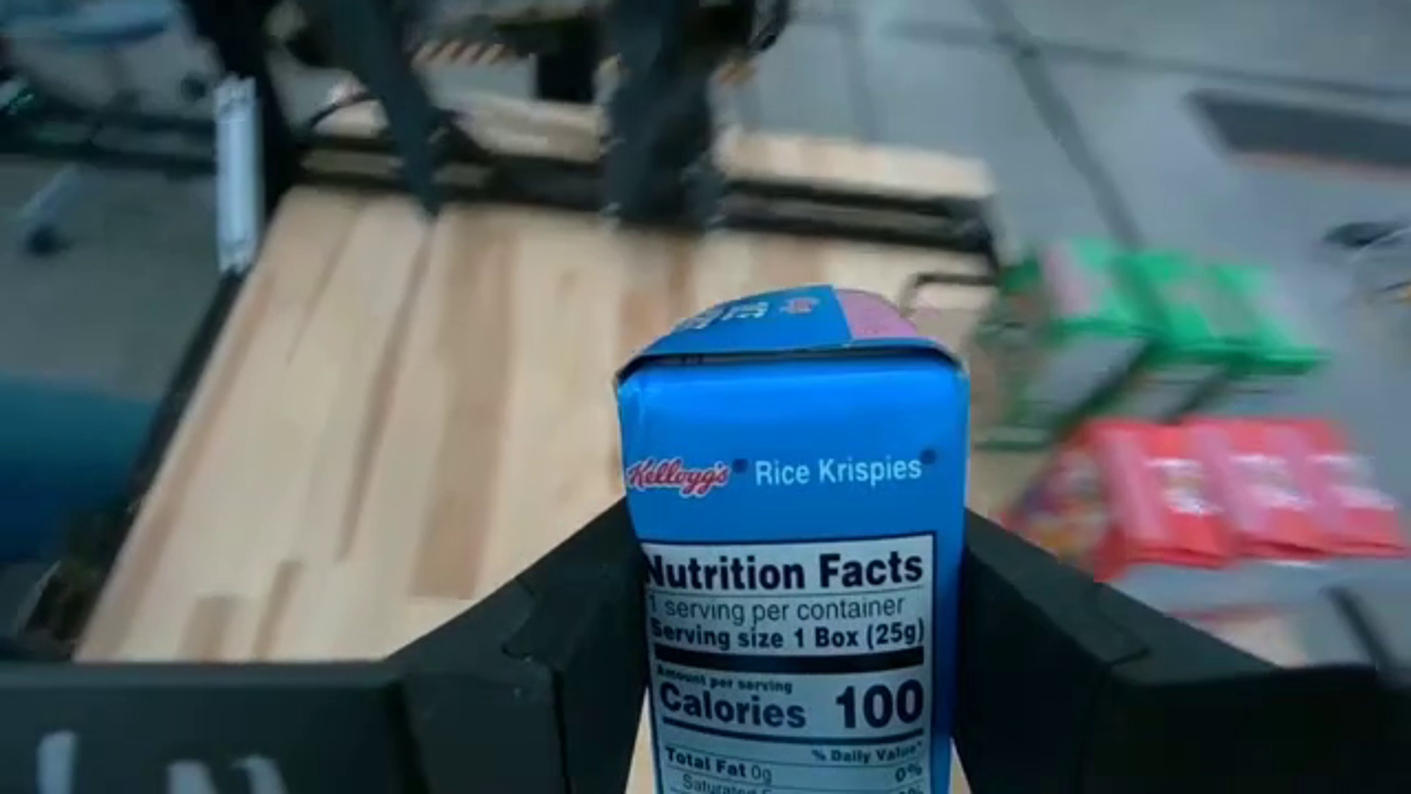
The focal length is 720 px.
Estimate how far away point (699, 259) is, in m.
0.738
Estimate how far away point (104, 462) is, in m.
0.534
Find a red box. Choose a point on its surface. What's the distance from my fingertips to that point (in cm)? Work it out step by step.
Where the fingertips would meet: pixel (786, 524), depth ≈ 10.9 cm
Red box: pixel (1246, 453), depth ≈ 32.9 cm
Forward = object depth - fingertip depth = 32.9 - 10.9 = 22.0 cm
Right of the fingertips ≈ 23.6 cm
Down from the fingertips ≈ 0.5 cm
Straight-line distance = √(forward² + right² + down²) = √(22.0² + 23.6² + 0.5²) = 32.3 cm
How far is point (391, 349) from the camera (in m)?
0.606
